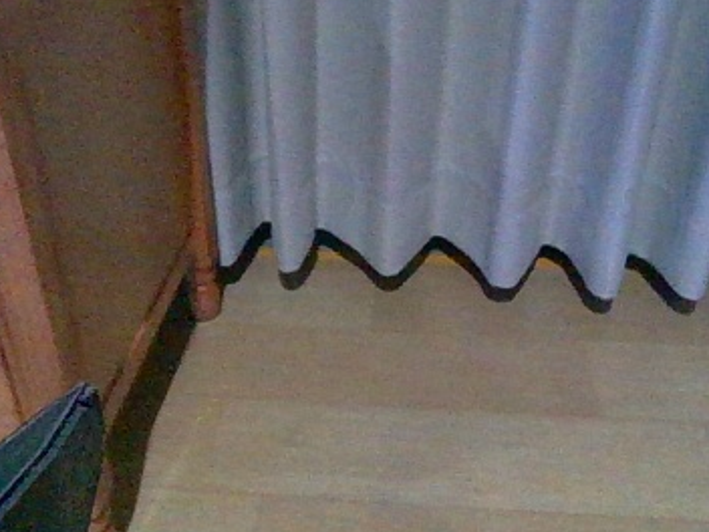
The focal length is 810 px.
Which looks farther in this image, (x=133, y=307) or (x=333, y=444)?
(x=333, y=444)

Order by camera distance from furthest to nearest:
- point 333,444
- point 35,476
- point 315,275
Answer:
point 315,275 → point 333,444 → point 35,476

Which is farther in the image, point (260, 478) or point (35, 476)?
point (260, 478)

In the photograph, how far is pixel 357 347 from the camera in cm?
95.3

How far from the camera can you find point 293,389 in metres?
0.893

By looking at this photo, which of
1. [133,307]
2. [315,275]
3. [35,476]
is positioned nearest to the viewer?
[35,476]

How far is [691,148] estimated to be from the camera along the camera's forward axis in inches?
35.47

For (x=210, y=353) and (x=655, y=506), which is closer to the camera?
(x=655, y=506)

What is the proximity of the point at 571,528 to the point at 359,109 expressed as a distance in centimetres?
48.9

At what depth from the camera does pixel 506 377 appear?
2.983 feet

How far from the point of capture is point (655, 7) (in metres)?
0.780

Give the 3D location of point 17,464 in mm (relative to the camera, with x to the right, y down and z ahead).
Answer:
(-35, 21, 84)

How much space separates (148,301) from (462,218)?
420 millimetres

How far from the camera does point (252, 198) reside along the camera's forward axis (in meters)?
1.003

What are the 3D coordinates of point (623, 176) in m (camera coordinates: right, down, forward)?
(0.298, -0.100, 0.882)

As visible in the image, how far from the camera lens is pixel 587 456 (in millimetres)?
814

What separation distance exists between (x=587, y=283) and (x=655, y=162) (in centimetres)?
16.6

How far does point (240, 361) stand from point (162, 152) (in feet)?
0.955

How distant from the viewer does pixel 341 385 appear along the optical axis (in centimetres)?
89.9

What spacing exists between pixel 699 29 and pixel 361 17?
1.185 feet

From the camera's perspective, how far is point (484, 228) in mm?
977

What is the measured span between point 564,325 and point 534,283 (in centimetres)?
9.0

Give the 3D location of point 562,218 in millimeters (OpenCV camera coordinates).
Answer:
(251, -57, 964)
